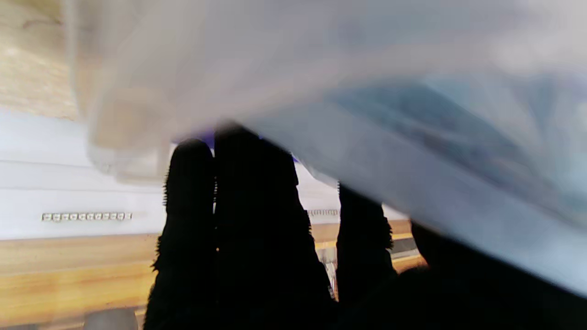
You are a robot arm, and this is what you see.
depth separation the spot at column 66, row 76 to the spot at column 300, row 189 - 12 in
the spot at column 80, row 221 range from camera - 11 in
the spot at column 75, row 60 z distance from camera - 6 in
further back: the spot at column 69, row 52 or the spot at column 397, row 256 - the spot at column 397, row 256
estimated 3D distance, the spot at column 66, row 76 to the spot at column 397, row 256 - 25 in
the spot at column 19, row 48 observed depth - 5 in
